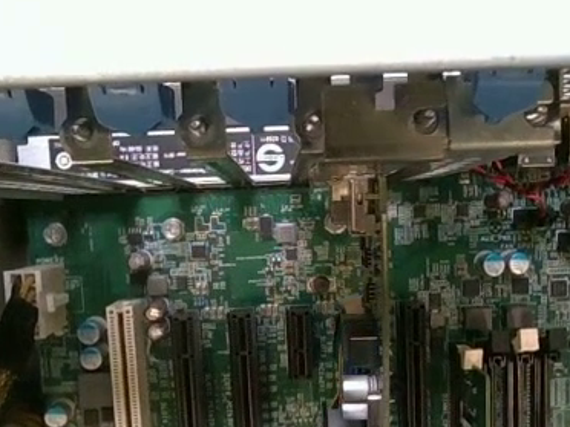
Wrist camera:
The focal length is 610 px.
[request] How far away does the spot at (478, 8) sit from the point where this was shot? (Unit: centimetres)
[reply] approx. 6.7 cm
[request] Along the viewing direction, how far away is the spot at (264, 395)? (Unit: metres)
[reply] approx. 0.218 m
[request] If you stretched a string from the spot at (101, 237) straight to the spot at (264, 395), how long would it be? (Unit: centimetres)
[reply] approx. 8.2 cm
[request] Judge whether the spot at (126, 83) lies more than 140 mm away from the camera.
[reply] no
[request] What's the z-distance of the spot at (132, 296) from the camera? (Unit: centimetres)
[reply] approx. 21.8 cm
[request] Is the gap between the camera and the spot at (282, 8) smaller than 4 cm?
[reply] no
